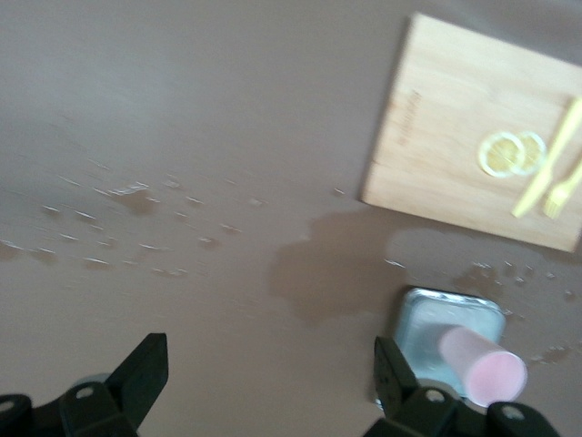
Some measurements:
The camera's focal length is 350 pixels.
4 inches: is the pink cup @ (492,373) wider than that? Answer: No
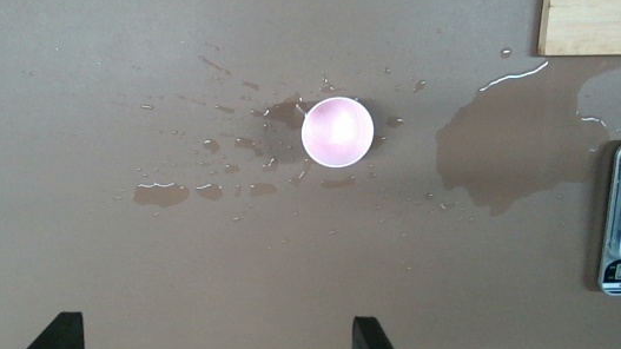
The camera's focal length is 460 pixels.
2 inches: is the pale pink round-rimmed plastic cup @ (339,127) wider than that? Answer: Yes
